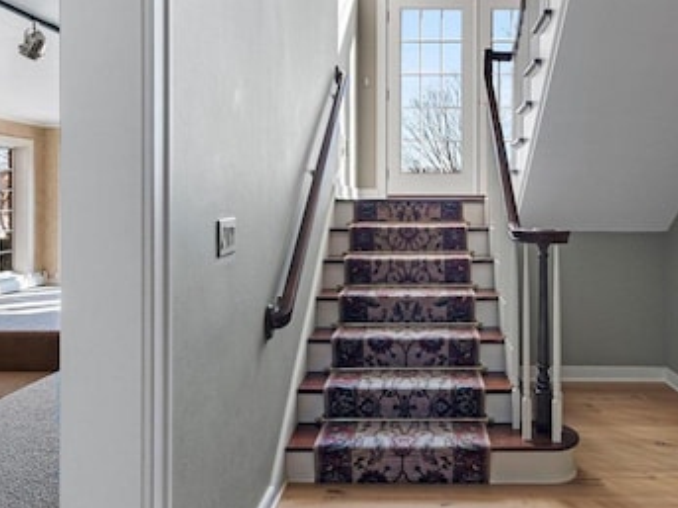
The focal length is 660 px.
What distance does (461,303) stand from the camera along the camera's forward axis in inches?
138

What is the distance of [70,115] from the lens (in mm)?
1435

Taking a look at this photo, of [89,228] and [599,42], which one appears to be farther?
[599,42]

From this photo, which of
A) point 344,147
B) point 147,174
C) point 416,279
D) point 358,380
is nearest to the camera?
point 147,174

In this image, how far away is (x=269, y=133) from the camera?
2.47 meters

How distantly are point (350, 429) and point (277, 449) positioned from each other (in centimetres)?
38

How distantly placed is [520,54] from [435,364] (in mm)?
1864

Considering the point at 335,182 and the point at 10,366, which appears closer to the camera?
the point at 335,182

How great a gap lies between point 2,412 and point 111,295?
9.99ft

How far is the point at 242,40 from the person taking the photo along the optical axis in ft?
6.84

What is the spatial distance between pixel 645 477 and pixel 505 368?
31.4 inches

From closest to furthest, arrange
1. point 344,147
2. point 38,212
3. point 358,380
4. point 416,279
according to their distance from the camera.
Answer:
1. point 358,380
2. point 416,279
3. point 344,147
4. point 38,212

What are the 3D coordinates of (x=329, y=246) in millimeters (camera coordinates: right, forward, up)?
(-46, 4051, 55)

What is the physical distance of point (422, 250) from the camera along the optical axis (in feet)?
13.3

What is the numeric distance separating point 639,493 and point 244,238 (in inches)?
73.1

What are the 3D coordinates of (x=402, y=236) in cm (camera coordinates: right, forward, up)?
(40, 405, 11)

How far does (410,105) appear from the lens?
212 inches

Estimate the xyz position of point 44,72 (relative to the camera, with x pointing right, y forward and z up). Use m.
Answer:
(-2.24, 5.34, 1.42)

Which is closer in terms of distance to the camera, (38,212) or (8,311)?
(8,311)

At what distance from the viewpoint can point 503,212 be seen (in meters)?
3.21

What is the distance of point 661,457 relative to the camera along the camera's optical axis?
2.90 m

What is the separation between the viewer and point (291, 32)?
2818 millimetres

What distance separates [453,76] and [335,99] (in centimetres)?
179
